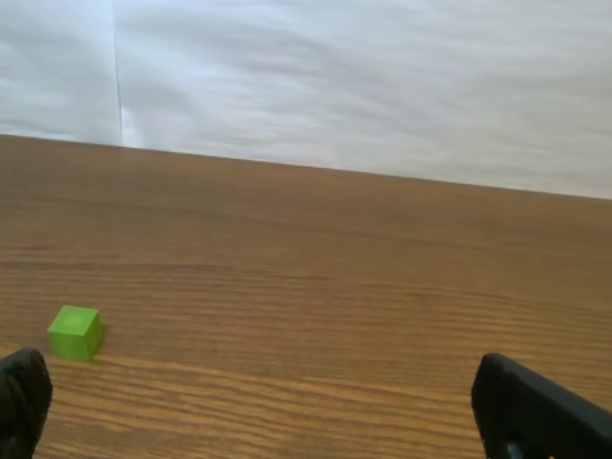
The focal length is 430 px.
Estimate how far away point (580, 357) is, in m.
0.35
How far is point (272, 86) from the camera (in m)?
0.57
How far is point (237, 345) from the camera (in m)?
0.33
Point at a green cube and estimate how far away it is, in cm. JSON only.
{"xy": [76, 332], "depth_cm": 29.2}
